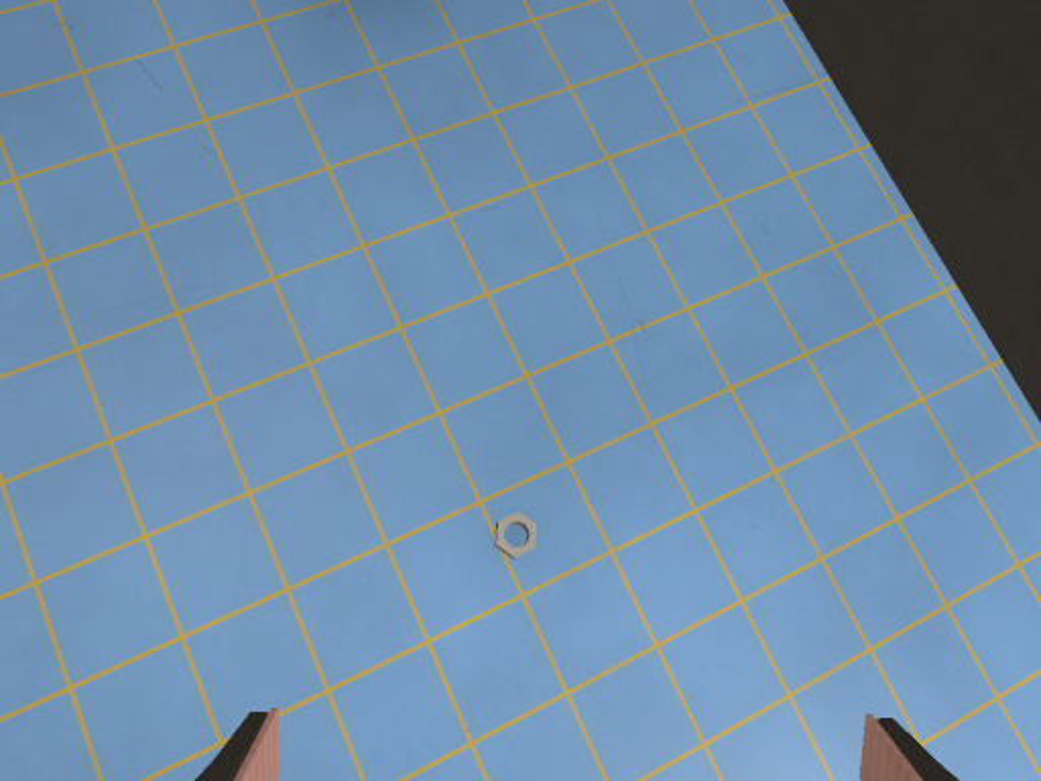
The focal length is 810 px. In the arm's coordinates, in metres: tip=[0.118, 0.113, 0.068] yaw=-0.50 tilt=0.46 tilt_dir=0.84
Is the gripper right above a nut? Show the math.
Nut: at (525, 525)
Where the gripper would land: (508, 693)
Error right in the picture ≈ 0.003 m
Error up in the picture ≈ 0.039 m
Picture right, in the arm's axes = (cos(yaw), sin(yaw)) = (cos(-0.50), sin(-0.50)) = (0.878, -0.479)
Picture up, in the arm's axes = (-sin(yaw), cos(yaw)) = (0.479, 0.878)
Move = error right × picture right + error up × picture up = 0.003 × (0.878, -0.479) + 0.039 × (0.479, 0.878) = (0.021, 0.033) m
New position = tip + move = (0.118, 0.113) + (0.021, 0.033) = (0.139, 0.146) m
Distance to move = √(0.021² + 0.033²) = 0.039 m
Lined up (within 0.02 m)? 0.039 ≥ 0.02, so no
